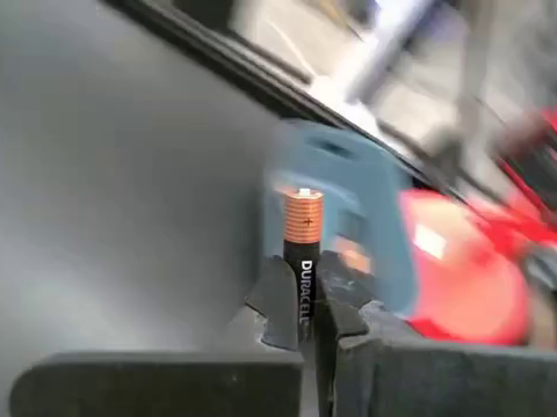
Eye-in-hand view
I'd like the distance from the camera to the blue tray seen at column 345, row 190.
A) 36.6cm B) 17.7cm
A) 36.6cm

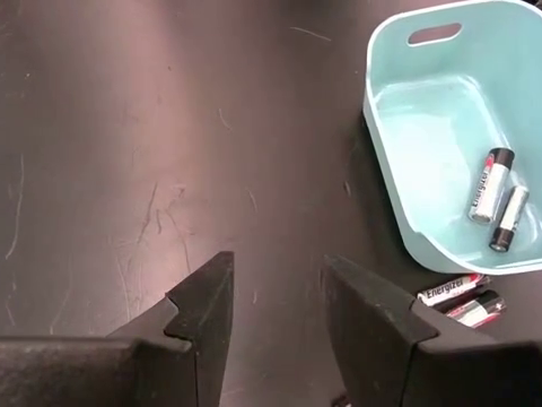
I'd like the distance from the camera to the spot at column 539, row 36.
A) 62.9cm B) 37.8cm C) 22.7cm
C) 22.7cm

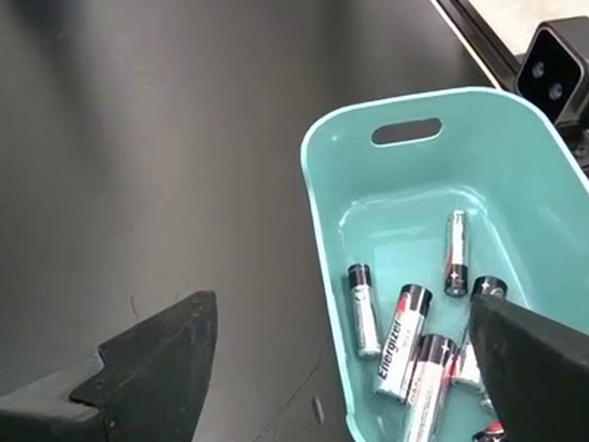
I'd like the distance from the camera to the teal tray seen at column 415, row 105.
A) 21.5cm B) 15.2cm
A) 21.5cm

